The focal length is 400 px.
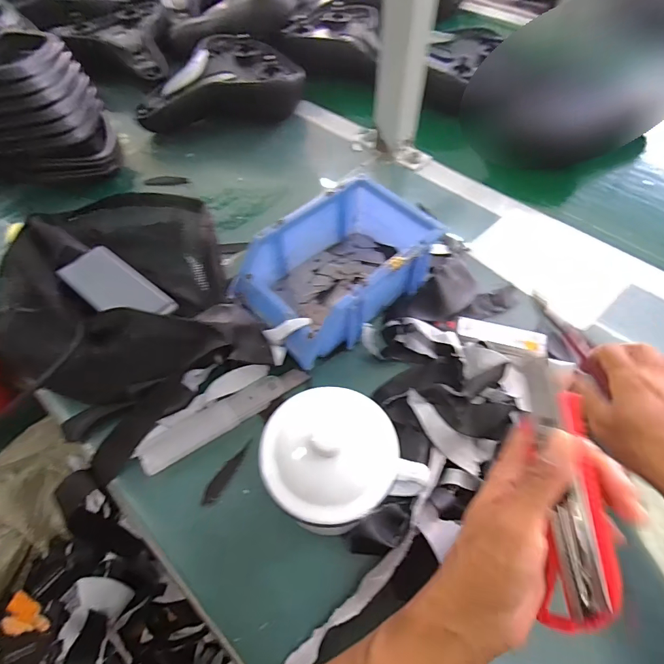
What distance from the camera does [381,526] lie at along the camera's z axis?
28.6 centimetres

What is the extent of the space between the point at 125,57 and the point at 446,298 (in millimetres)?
668

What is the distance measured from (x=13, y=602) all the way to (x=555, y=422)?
64.6cm

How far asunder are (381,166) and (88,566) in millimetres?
727

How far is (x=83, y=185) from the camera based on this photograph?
23.08 inches

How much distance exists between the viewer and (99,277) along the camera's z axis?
37.6 cm

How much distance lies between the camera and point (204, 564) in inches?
11.37

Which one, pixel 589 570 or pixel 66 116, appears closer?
pixel 589 570

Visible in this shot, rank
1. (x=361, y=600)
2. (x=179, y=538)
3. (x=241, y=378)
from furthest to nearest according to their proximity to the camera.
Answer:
(x=241, y=378)
(x=179, y=538)
(x=361, y=600)

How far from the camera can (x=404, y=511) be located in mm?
288

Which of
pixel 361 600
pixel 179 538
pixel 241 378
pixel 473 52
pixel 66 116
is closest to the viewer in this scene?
pixel 361 600

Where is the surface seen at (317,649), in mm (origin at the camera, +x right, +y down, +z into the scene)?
(-9, 205, 258)

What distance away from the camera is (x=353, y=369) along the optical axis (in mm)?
381

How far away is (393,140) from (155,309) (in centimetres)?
39.2

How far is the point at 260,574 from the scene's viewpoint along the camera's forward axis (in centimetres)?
28.6

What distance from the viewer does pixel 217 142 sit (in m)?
0.65

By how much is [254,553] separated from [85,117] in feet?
1.89

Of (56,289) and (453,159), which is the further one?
(453,159)

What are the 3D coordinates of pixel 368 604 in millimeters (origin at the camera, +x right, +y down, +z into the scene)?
(24, 182, 268)

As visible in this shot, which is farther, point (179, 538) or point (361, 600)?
point (179, 538)

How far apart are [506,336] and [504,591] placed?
232 millimetres

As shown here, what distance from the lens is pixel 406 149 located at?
55.9cm

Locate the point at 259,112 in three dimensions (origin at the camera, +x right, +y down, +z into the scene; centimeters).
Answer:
(-11.4, -34.4, 62.7)
